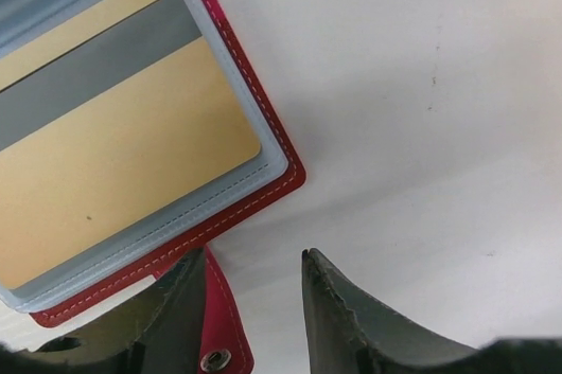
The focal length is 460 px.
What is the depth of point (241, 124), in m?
0.128
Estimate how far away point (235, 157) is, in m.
0.130
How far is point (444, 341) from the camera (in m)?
0.075
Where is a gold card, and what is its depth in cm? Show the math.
Position in the image: (95, 124)
Edge pixels: (20, 48), (122, 229)
Apparent size = sqrt((122 - 20)**2 + (229 - 48)**2) = 208 px
Actual size ~ 5.4 cm
Distance from the camera = focal length * actual size / apparent size = 460 * 5.4 / 208 = 11.9 cm
